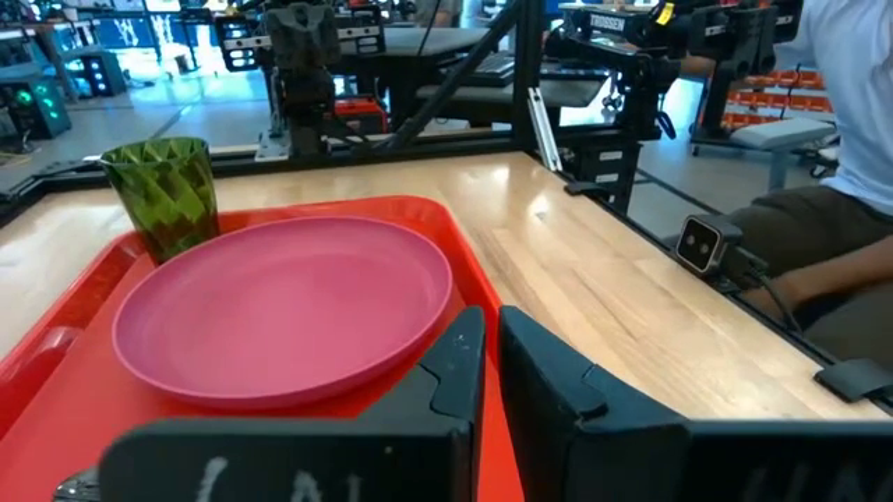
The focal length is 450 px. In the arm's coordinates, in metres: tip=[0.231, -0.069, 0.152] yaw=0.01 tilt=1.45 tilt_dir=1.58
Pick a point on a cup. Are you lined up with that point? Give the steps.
Cup: at (156, 168)
Going straight down, the gripper lands: below the picture
Offset right in the picture ≈ -0.269 m
Offset up in the picture ≈ 0.296 m
Picture right, in the arm's axes = (cos(yaw), sin(yaw)) = (cos(0.01), sin(0.01)) = (1.000, 0.010)
Picture up, in the arm's axes = (-sin(yaw), cos(yaw)) = (-0.010, 1.000)
Move = offset right * picture right + offset up * picture up = -0.269 * (1.000, 0.010) + 0.296 * (-0.010, 1.000) = (-0.272, 0.293) m
Target = tip + move = (0.231, -0.069) + (-0.272, 0.293) = (-0.041, 0.224) m
Length of the move = sqrt((-0.272)^2 + 0.293^2) = 0.400 m
Lined up (within 0.02 m)? 0.400 >= 0.02, so no
